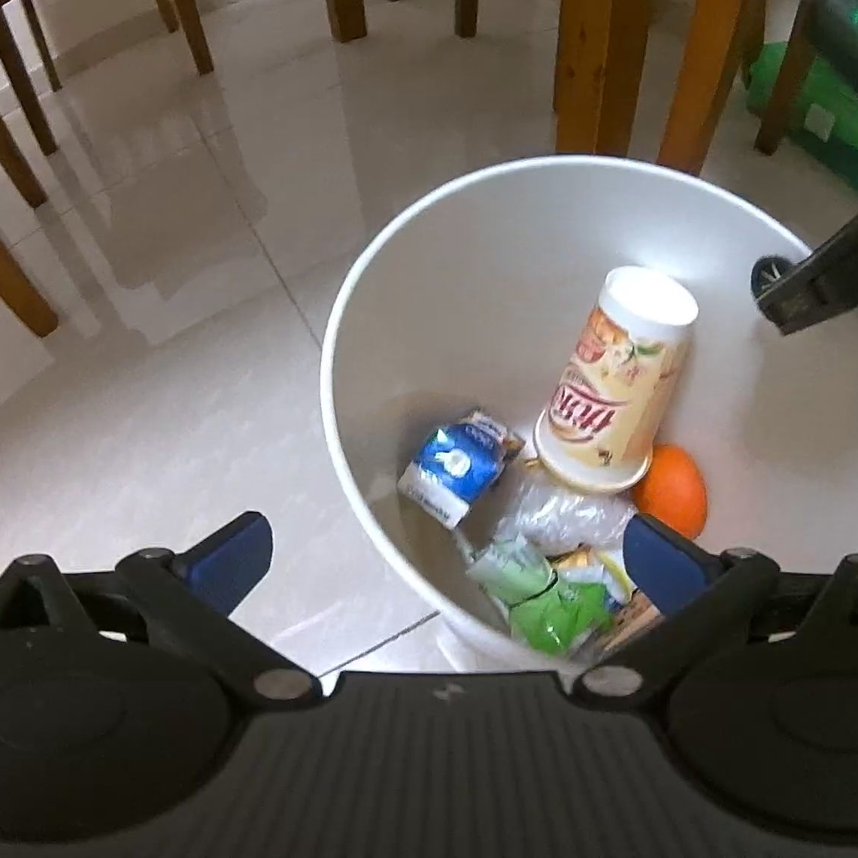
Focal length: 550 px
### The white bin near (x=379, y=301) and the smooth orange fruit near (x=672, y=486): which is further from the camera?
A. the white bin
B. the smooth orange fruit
B.

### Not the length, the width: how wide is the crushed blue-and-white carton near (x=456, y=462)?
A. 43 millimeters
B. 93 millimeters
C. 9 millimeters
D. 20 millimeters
A.

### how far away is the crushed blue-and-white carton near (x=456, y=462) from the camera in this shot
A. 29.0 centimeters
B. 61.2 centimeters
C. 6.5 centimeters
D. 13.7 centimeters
A.

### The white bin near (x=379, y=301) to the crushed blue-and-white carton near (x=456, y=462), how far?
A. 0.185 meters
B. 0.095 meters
B.

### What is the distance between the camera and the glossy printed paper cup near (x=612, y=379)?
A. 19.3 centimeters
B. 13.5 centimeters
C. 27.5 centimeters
C.

